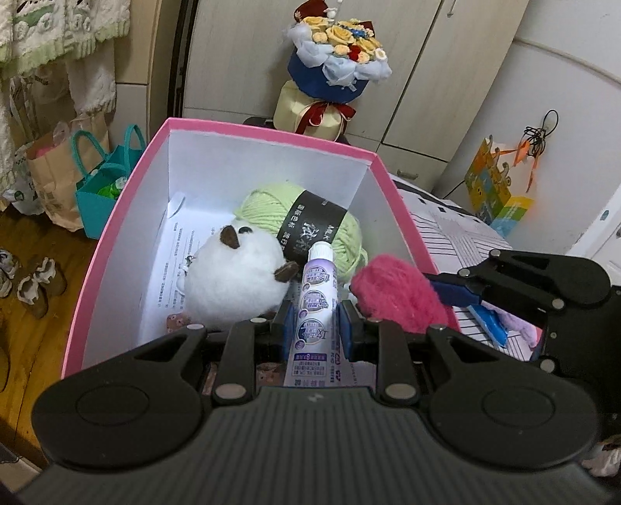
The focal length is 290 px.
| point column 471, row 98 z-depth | 34.6 inches |
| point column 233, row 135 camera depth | 9.5 inches |
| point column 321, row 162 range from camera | 10.6 inches |
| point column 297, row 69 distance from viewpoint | 23.2 inches |
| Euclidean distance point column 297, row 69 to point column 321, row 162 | 17.9 inches |
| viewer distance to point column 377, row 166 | 10.5 inches |
